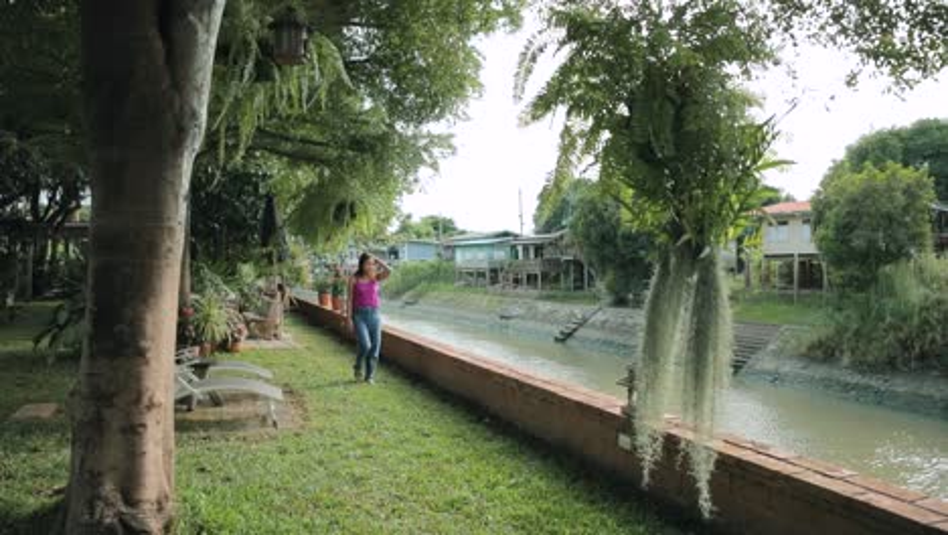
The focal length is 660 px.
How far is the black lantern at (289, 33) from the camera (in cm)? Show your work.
Edges: (290, 7), (291, 65)
Real span ≈ 33.4 cm
Span in pixels = √((291 − 290)² + (65 − 7)²) = 58 px
Depth = focal length × real span / span in pixels = 660 × 33.4 / 58 = 380.1 cm
